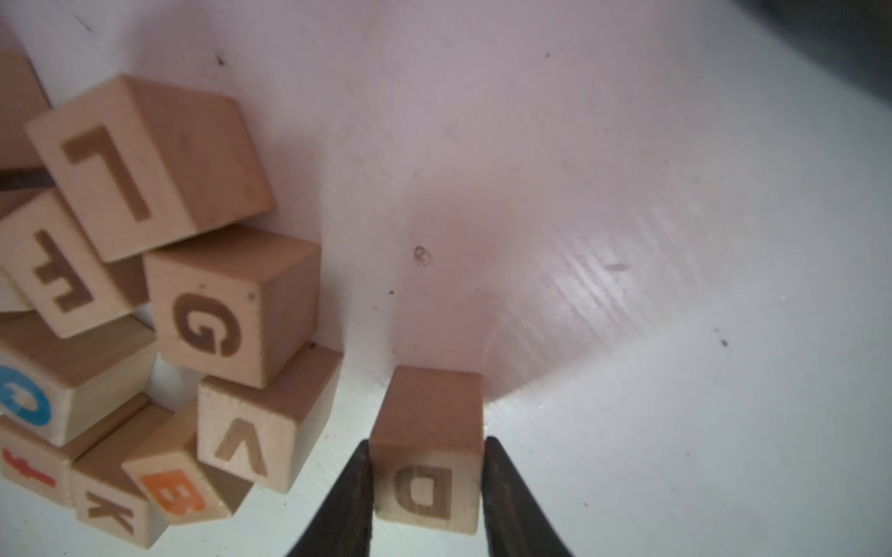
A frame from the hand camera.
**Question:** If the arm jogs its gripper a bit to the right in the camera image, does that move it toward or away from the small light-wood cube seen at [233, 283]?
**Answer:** away from

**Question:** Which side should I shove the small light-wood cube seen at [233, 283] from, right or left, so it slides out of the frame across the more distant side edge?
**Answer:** left

